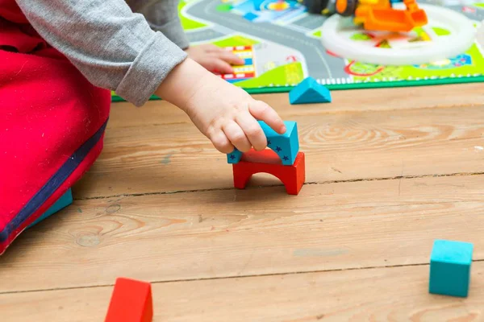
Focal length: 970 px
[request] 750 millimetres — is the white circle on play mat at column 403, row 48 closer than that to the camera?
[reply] no
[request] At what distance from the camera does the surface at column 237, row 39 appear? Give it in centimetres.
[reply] 125
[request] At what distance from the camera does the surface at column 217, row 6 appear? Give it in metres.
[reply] 1.38
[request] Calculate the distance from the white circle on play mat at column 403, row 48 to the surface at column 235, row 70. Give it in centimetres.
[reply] 21
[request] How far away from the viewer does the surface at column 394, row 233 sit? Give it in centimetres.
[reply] 84
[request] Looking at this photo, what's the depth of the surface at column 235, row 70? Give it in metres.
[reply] 1.16
